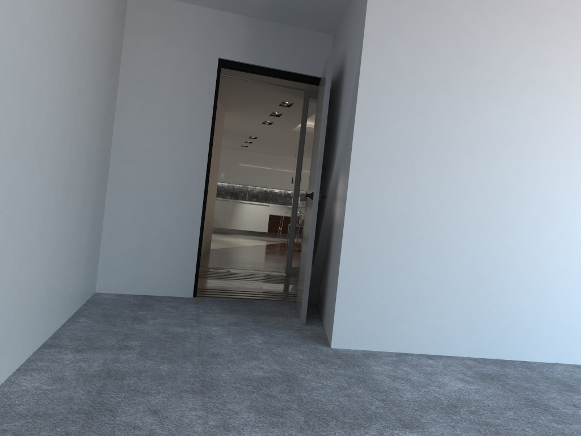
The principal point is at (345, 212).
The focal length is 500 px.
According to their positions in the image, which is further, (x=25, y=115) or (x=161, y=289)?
(x=161, y=289)

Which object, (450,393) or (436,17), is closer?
(450,393)

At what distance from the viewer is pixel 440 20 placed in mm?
3237

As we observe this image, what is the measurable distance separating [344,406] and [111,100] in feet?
9.83

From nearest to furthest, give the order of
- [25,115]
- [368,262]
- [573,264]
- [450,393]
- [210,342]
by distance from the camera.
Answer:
1. [25,115]
2. [450,393]
3. [210,342]
4. [368,262]
5. [573,264]

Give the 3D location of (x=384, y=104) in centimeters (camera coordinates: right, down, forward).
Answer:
(25, -69, 319)

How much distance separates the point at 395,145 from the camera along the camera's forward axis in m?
3.20

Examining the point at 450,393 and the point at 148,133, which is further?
the point at 148,133

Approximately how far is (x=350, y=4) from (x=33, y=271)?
9.31 feet

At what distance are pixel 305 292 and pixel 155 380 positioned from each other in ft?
5.12

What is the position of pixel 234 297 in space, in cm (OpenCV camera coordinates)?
(-101, 77, 455)

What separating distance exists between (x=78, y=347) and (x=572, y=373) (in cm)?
290

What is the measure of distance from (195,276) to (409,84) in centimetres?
248

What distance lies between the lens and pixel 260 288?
5.22 meters

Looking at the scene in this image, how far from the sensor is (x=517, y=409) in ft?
7.83

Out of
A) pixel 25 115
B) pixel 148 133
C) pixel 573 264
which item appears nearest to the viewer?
pixel 25 115

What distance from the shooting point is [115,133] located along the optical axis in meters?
4.10

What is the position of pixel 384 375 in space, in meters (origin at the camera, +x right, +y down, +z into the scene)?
(0.21, 0.88, 2.70)

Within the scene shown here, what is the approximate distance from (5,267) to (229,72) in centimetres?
484

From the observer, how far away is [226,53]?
436cm

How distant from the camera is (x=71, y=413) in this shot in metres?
1.84

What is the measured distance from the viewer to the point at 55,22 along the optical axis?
224 cm

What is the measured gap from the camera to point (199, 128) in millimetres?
4300
